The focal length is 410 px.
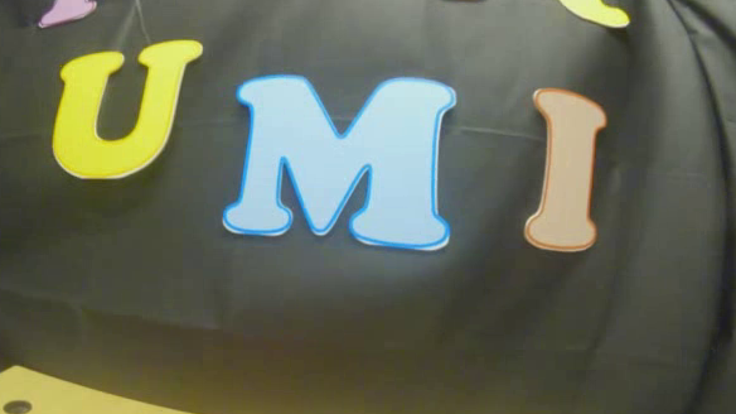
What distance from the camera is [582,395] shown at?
0.582 metres

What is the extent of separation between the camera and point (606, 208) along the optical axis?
2.003 ft

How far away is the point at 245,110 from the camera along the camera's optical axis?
24.51 inches

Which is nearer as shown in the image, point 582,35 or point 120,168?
point 120,168

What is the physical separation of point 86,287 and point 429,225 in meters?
0.592

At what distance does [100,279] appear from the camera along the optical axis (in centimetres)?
56.8

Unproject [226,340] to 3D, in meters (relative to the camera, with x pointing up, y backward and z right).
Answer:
(-0.233, -0.571, -0.222)

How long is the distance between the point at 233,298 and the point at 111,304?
0.228 meters

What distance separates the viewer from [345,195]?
1.987 ft

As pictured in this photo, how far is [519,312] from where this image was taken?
23.37 inches

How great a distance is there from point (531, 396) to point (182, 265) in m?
0.642

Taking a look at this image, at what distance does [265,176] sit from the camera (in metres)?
0.606

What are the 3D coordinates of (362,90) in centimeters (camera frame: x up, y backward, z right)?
(21.6, -63.2, -0.3)

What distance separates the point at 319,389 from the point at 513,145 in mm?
542

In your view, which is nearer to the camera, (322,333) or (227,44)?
(322,333)

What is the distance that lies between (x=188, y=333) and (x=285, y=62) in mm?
538

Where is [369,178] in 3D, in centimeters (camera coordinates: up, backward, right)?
(4.9, -61.0, 0.4)

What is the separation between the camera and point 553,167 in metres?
0.611

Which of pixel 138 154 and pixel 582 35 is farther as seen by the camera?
pixel 582 35

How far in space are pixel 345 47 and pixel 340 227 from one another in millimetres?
352

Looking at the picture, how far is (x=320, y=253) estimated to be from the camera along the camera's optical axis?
595mm
